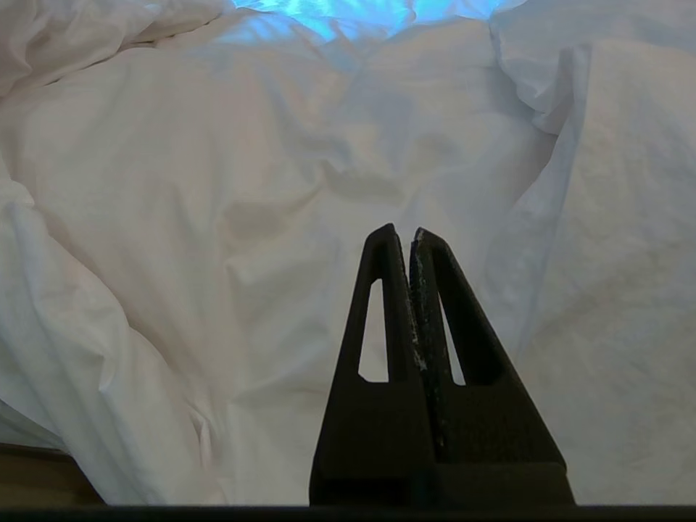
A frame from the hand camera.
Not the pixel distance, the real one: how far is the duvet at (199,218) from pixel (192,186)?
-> 26 mm.
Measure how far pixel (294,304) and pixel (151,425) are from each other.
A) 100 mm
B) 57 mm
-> A) 100 mm
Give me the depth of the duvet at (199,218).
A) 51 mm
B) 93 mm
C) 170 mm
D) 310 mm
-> D) 310 mm
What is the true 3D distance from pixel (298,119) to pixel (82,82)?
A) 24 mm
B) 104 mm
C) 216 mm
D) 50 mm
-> C) 216 mm
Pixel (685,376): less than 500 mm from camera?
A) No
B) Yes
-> B) Yes
